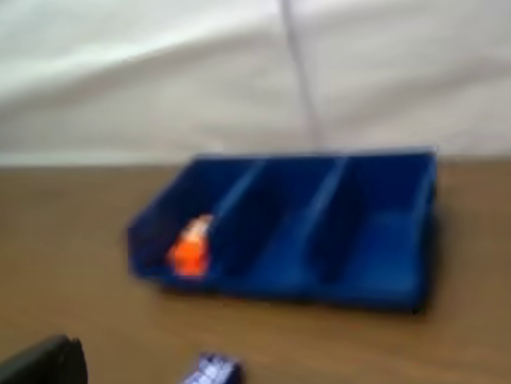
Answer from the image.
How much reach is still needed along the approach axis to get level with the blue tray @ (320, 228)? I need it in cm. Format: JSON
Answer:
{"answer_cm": 29.6}
